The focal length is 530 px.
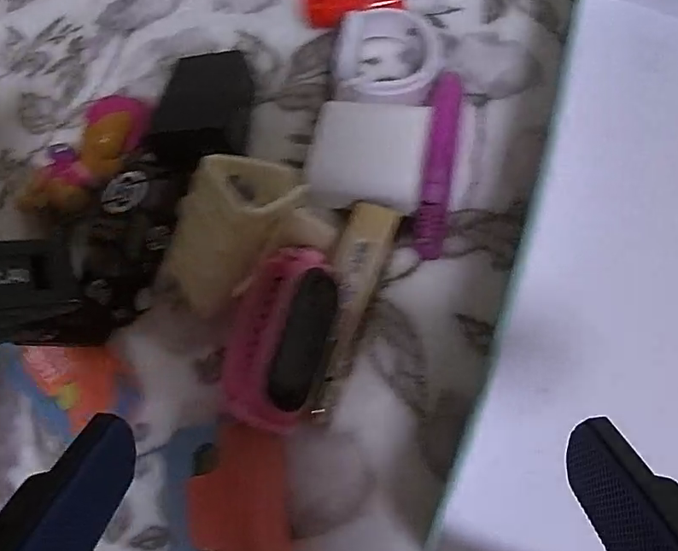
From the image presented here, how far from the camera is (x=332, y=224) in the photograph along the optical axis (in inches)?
8.14

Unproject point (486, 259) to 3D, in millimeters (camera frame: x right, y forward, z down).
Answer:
(56, 193, -6)

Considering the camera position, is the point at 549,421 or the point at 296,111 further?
the point at 296,111

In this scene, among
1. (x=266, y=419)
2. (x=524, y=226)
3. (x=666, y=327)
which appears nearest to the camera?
(x=266, y=419)

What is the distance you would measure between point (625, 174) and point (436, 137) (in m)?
0.082

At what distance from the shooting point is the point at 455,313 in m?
0.188

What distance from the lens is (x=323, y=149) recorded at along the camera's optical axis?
19.3 cm

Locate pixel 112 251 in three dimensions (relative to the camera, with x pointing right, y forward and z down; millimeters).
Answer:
(-90, 196, -9)

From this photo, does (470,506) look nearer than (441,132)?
Yes

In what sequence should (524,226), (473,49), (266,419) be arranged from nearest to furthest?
(266,419) → (524,226) → (473,49)

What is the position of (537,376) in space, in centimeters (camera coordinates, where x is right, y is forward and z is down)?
(6.9, 17.1, 3.5)

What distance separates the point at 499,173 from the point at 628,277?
67 millimetres

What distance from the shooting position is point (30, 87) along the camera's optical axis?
284 millimetres

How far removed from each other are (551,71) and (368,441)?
18.3 cm

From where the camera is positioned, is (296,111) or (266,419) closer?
(266,419)

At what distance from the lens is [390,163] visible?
18.5cm

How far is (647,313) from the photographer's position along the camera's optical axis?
0.171 meters

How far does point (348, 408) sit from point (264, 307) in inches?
1.94

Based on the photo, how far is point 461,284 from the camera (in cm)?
19.1

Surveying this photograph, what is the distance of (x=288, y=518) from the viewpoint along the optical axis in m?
0.169

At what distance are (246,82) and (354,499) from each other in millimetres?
177

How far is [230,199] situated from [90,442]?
0.289 ft

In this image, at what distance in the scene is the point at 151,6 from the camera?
290 mm
